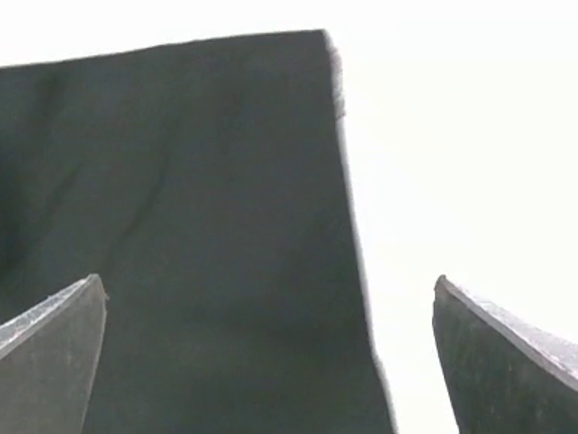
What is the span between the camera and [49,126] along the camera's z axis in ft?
0.850

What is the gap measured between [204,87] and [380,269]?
0.115 metres

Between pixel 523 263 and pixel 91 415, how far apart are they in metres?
0.211

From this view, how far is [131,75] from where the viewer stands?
0.261 metres

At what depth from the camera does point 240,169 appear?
264 mm

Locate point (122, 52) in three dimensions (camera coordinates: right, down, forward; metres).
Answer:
(-0.075, -0.074, 0.260)

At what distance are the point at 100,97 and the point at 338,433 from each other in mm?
188

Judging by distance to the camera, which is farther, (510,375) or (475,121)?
(475,121)

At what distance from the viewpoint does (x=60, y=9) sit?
0.258 meters

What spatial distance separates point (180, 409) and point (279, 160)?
0.400ft

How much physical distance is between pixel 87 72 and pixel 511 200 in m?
0.203

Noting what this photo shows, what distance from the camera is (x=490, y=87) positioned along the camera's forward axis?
0.887ft

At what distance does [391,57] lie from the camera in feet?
0.878

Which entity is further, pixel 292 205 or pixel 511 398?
pixel 292 205

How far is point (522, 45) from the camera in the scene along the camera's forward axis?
0.271 metres

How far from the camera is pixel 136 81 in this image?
26.1cm

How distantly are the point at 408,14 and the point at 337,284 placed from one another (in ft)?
0.420

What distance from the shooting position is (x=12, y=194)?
0.258 m

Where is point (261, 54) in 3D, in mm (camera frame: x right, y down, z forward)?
(-13, -74, 264)

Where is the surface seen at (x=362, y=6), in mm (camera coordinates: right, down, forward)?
(34, -96, 266)

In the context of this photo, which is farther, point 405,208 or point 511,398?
point 405,208
